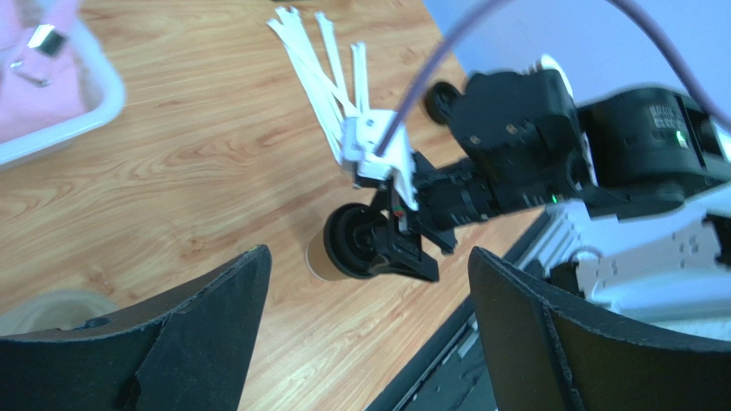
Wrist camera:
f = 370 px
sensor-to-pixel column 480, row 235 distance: 27.1in
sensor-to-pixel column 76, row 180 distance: 14.4in
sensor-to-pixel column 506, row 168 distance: 9.4in
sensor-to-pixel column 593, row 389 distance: 2.6in
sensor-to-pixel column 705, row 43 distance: 24.3in
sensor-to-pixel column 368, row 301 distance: 20.0in
